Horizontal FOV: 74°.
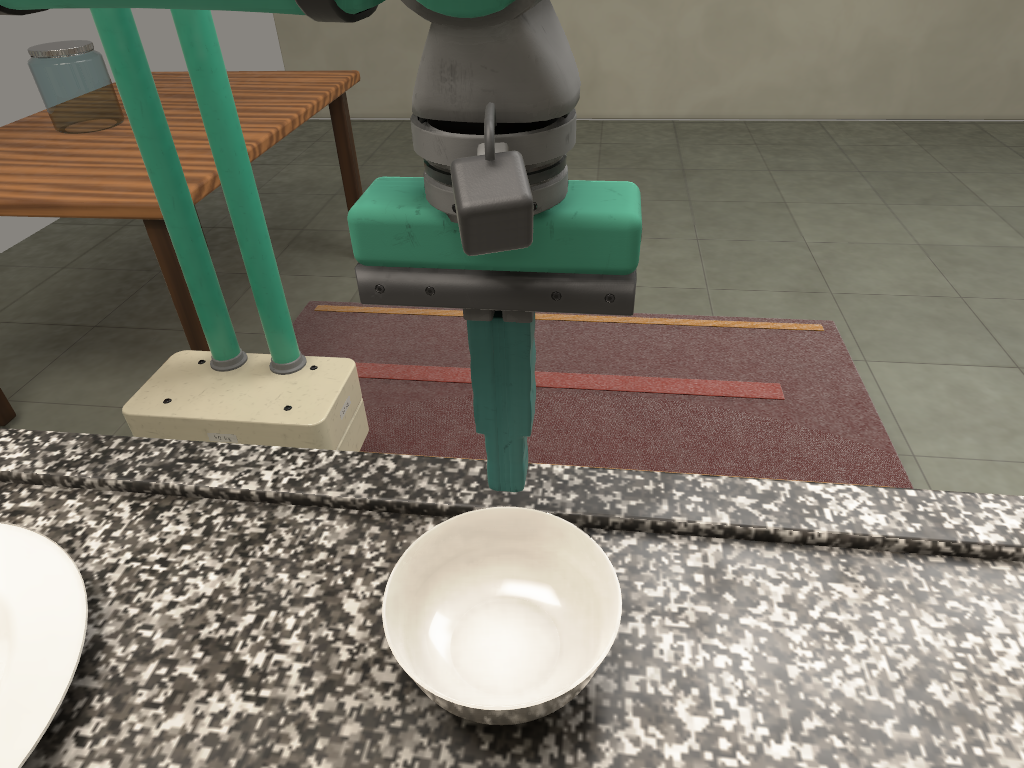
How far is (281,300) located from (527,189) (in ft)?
4.22

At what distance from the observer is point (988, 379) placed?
206.9cm

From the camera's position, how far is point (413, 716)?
34.4 centimetres

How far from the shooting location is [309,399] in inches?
55.18

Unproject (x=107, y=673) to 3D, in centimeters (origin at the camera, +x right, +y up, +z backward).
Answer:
(-22.0, -15.8, -36.9)

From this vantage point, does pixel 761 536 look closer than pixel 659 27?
Yes

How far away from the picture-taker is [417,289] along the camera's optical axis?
31.5 cm

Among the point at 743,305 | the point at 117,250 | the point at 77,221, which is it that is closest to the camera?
the point at 743,305

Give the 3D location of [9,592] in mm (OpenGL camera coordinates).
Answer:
(-293, -122, -396)

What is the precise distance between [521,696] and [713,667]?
10.4 cm

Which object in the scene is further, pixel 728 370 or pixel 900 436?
pixel 728 370

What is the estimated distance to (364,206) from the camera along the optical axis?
0.979 feet

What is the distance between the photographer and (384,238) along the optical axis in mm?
301

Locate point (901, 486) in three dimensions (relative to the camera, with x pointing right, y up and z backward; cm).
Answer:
(97.4, -25.6, -169.6)

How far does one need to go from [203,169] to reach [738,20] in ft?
11.76

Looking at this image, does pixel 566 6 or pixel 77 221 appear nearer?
pixel 77 221

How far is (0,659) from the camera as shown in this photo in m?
0.37

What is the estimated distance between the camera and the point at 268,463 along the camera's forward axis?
487mm

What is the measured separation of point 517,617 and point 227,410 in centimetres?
115.9

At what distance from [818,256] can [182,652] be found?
2.87 metres

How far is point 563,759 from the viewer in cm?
32.5

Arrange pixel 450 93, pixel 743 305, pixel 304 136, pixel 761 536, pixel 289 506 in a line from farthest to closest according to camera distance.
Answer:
pixel 304 136 > pixel 743 305 > pixel 289 506 > pixel 761 536 > pixel 450 93

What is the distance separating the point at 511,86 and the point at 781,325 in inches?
89.15
